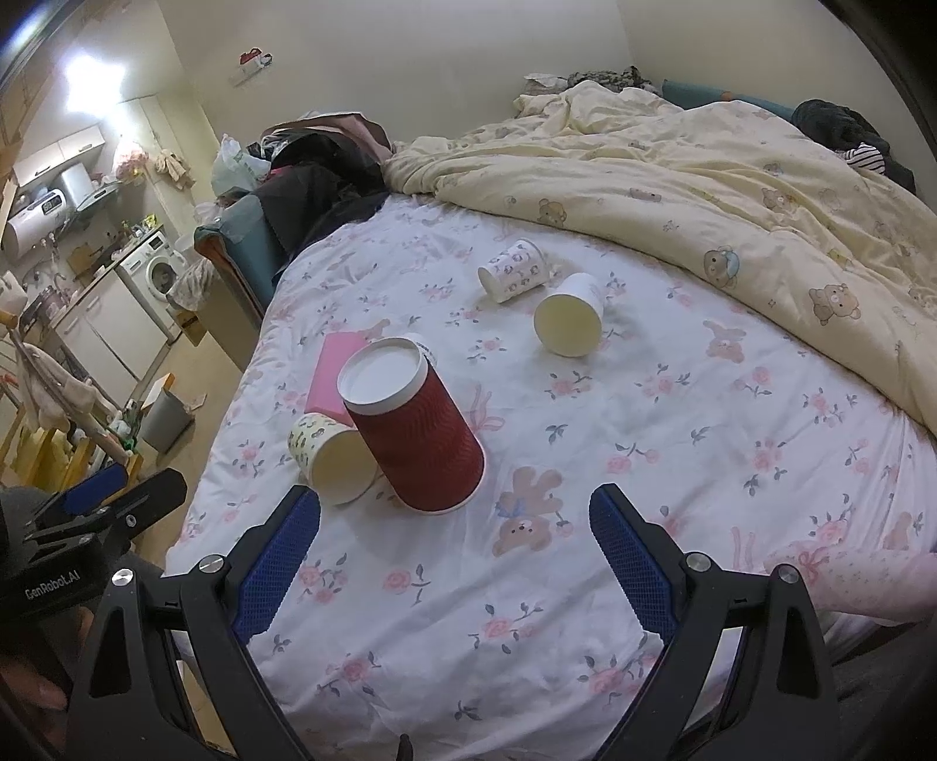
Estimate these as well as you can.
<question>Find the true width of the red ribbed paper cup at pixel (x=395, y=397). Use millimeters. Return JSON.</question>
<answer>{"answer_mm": 65}</answer>
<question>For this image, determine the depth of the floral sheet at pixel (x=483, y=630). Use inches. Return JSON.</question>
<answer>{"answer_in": 7.7}</answer>
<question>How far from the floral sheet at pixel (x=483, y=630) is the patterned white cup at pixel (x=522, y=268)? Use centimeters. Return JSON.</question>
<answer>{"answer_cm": 38.5}</answer>
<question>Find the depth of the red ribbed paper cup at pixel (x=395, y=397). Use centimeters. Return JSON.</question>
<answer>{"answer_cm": 20.8}</answer>
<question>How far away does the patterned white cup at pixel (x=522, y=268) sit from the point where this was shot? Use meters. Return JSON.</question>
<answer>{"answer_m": 0.421}</answer>
